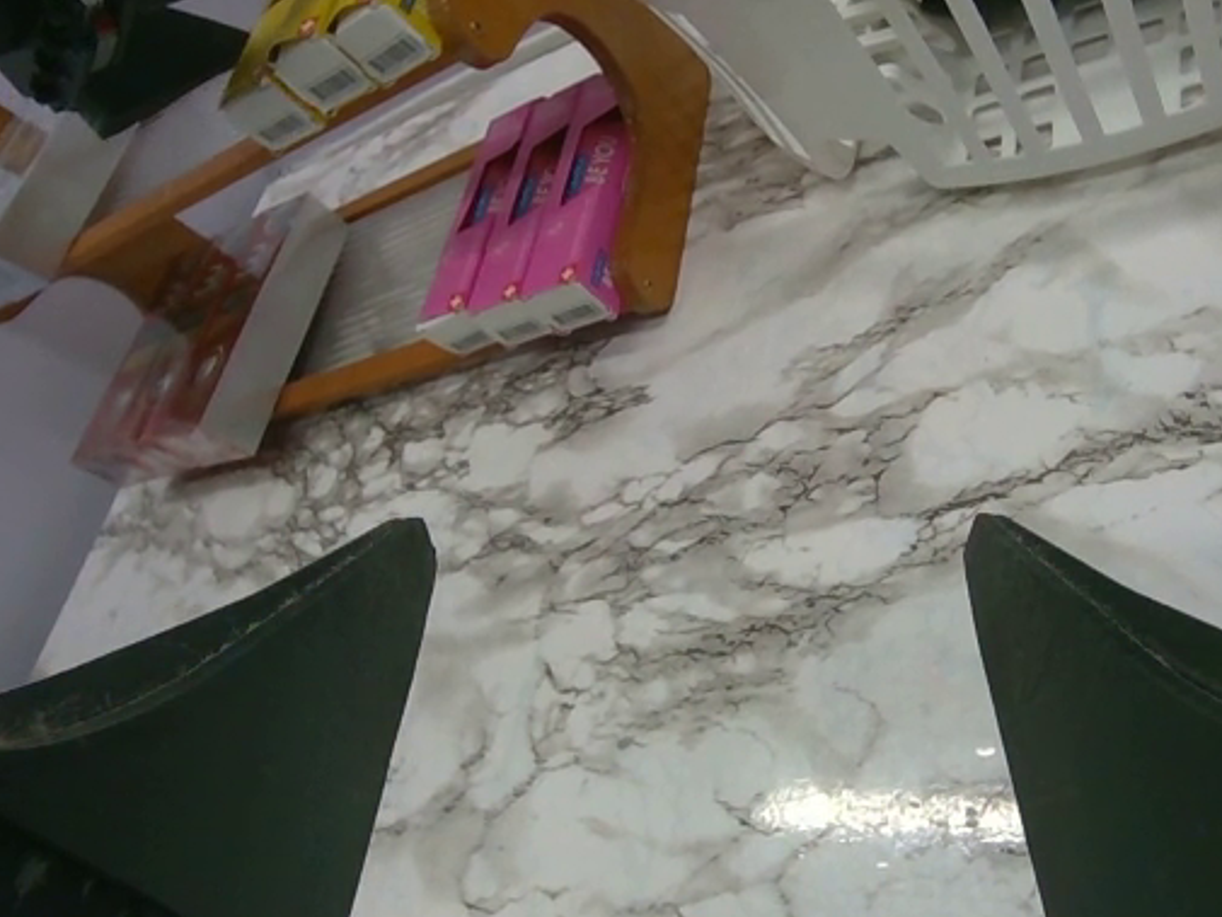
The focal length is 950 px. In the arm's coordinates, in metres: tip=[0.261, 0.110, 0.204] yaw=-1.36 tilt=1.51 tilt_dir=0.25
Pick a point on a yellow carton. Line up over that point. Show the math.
Yellow carton: at (383, 30)
Spot straight below the gripper: (1058, 797)
Error right in the image ≈ -0.157 m
Error up in the image ≈ 0.279 m
Image right, in the arm's axes = (cos(yaw), sin(yaw)) = (cos(-1.36), sin(-1.36)) = (0.209, -0.978)
Image up, in the arm's axes = (-sin(yaw), cos(yaw)) = (0.978, 0.209)
Move = error right × image right + error up × image up = -0.157 × (0.209, -0.978) + 0.279 × (0.978, 0.209) = (0.240, 0.212) m
New position = tip + move = (0.261, 0.110) + (0.240, 0.212) = (0.501, 0.322) m
Distance to move = √(0.240² + 0.212²) = 0.320 m
Lined up to begin with (within 0.02 m)? 0.320 ≥ 0.02, so no
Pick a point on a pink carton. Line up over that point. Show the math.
Pink carton: at (448, 325)
Spot straight below the gripper: (1058, 797)
Error right in the image ≈ -0.247 m
Error up in the image ≈ 0.258 m
Image right, in the arm's axes = (cos(yaw), sin(yaw)) = (cos(-1.36), sin(-1.36)) = (0.209, -0.978)
Image up, in the arm's axes = (-sin(yaw), cos(yaw)) = (0.978, 0.209)
Move = error right × image right + error up × image up = -0.247 × (0.209, -0.978) + 0.258 × (0.978, 0.209) = (0.201, 0.295) m
New position = tip + move = (0.261, 0.110) + (0.201, 0.295) = (0.462, 0.405) m
Distance to move = √(0.201² + 0.295²) = 0.357 m
Lined up to begin with (within 0.02 m)? 0.357 ≥ 0.02, so no
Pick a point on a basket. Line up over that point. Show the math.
Basket: at (840, 18)
Spot straight below the gripper: (1058, 797)
Error right in the image ≈ 0.012 m, after correcting for the viewing angle (in raw pixels, the point is left of the landing spot)
Error up in the image ≈ 0.224 m
Image right, in the arm's axes = (cos(yaw), sin(yaw)) = (cos(-1.36), sin(-1.36)) = (0.209, -0.978)
Image up, in the arm's axes = (-sin(yaw), cos(yaw)) = (0.978, 0.209)
Move = error right × image right + error up × image up = 0.012 × (0.209, -0.978) + 0.224 × (0.978, 0.209) = (0.222, 0.035) m
New position = tip + move = (0.261, 0.110) + (0.222, 0.035) = (0.483, 0.145) m
Distance to move = √(0.222² + 0.035²) = 0.225 m
Lined up to begin with (within 0.02 m)? 0.225 ≥ 0.02, so no
